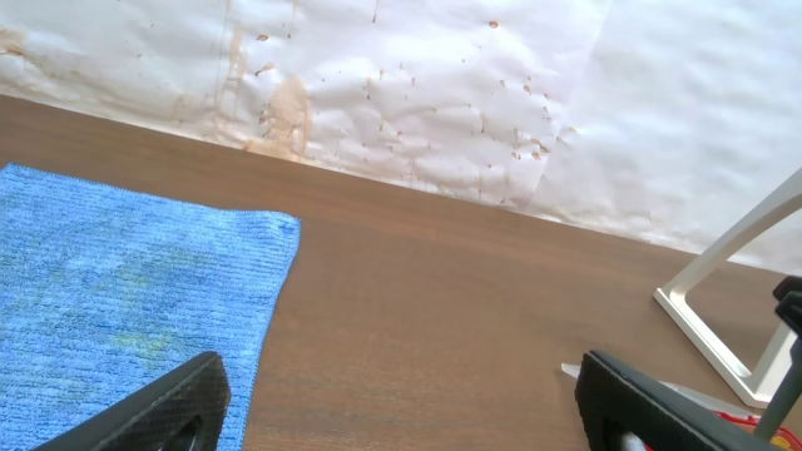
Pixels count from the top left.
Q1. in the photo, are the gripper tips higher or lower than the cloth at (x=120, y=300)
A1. lower

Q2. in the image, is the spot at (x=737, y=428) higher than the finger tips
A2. no

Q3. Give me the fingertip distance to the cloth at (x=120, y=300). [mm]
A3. 288

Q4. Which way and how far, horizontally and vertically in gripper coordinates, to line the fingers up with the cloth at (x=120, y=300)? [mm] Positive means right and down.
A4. -213, 109

